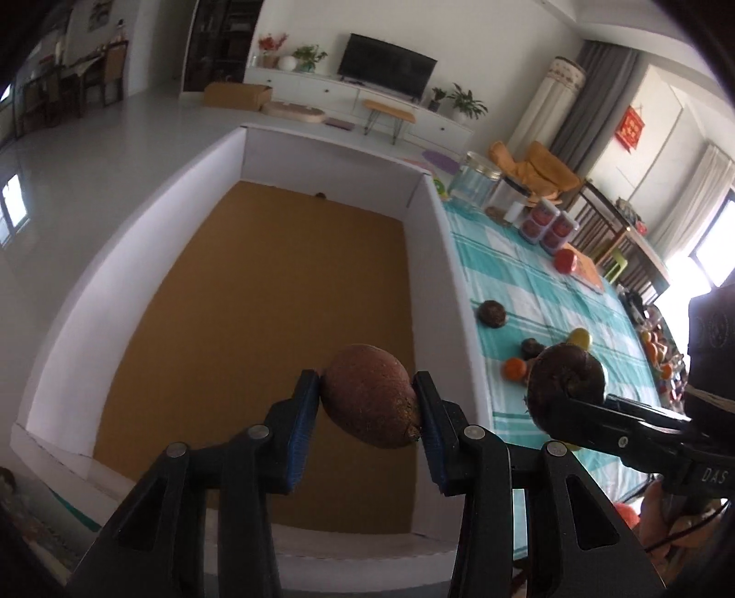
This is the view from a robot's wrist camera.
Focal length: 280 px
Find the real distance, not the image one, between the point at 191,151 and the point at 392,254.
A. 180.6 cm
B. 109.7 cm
A
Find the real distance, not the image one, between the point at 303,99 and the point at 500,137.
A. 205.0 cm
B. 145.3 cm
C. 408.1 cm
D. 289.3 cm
A
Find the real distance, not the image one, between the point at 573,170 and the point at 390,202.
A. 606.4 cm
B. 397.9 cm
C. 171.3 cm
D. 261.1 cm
D
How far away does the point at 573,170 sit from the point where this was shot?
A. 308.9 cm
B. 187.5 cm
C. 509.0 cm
B
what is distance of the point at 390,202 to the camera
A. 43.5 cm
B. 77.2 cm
A
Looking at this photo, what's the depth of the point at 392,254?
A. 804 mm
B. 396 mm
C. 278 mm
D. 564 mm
B
